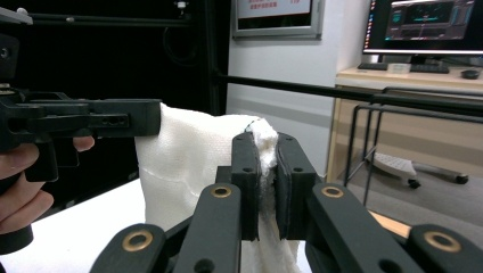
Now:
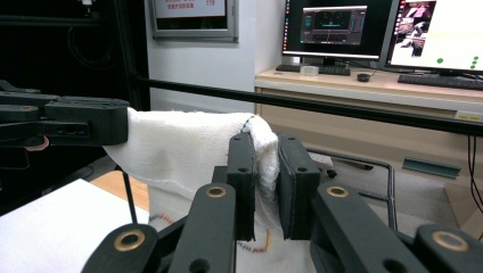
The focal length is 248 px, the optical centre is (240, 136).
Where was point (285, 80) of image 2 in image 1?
[370, 77]
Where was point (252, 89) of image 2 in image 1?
[332, 86]
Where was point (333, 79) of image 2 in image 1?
[428, 76]
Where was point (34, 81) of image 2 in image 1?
[135, 75]
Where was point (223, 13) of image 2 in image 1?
[308, 10]
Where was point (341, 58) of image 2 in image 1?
[435, 55]
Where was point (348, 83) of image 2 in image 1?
[448, 80]
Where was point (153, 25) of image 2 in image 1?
[234, 25]
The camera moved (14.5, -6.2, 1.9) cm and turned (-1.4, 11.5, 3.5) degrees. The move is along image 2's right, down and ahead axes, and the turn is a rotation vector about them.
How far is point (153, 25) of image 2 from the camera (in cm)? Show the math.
Match in image 1: (234, 25)
Lens distortion: small
Without the rotation = (234, 25) rotated by (1.4, -11.5, -3.5) degrees = (176, 16)
Shift in x = 176 - 153 = 23 px
Pixels from centre = 176 - 240 = -64 px
Depth = (focal length * move right - pixels from centre * move ahead) / shift = (248 * 14.5 - (-64) * 1.9) / 23 = (3596 - (-121.6)) / 23 = 3717.6 / 23 = 161.6 cm
